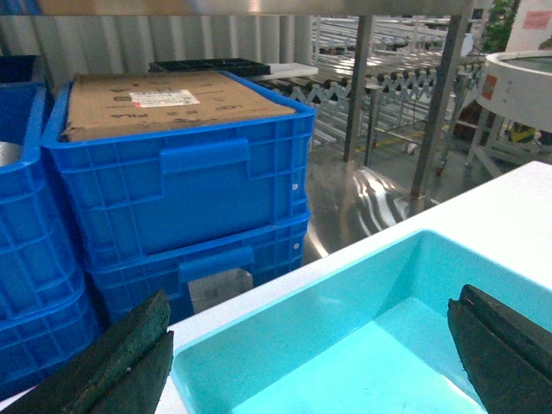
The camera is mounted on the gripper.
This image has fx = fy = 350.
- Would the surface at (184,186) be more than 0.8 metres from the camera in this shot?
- No.
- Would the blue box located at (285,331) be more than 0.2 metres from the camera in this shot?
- Yes.
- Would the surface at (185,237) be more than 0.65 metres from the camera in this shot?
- No.
